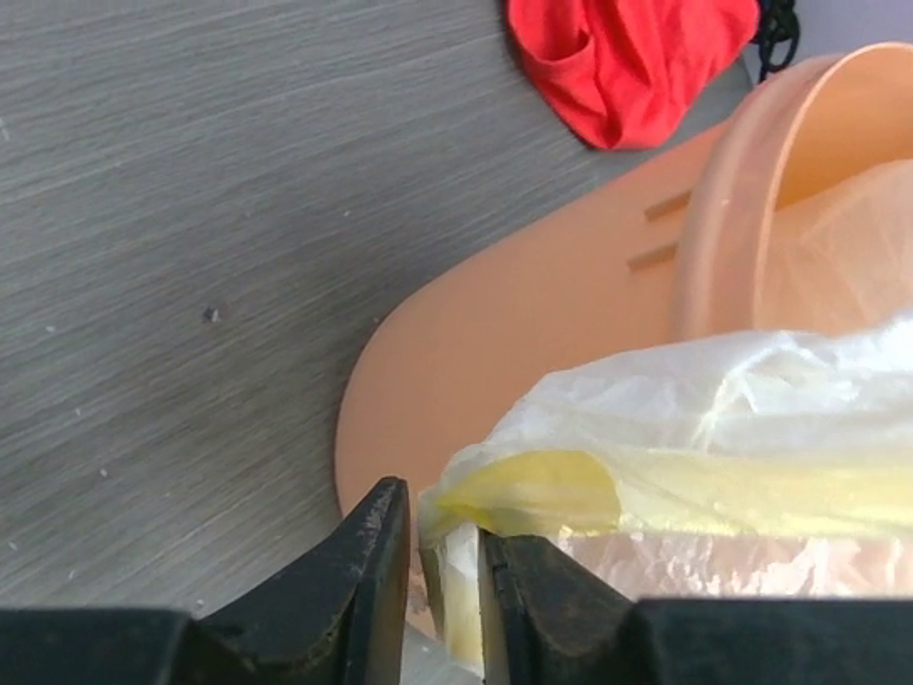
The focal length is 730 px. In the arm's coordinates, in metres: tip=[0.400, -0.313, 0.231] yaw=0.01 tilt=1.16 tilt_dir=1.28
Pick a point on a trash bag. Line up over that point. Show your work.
Trash bag: pixel (903, 448)
Going straight down, the gripper lands at: (439, 492)
Error right in the picture ≈ 0.057 m
Error up in the picture ≈ 0.006 m
Picture right, in the arm's axes = (cos(yaw), sin(yaw)) = (cos(0.01), sin(0.01)) = (1.000, 0.010)
Picture up, in the arm's axes = (-sin(yaw), cos(yaw)) = (-0.010, 1.000)
Move = error right × picture right + error up × picture up = 0.057 × (1.000, 0.010) + 0.006 × (-0.010, 1.000) = (0.057, 0.007) m
Goal = tip + move = (0.400, -0.313) + (0.057, 0.007) = (0.457, -0.306) m
Length of the move = √(0.057² + 0.007²) = 0.057 m
Lined up already (within 0.02 m)? 0.057 ≥ 0.02, so no
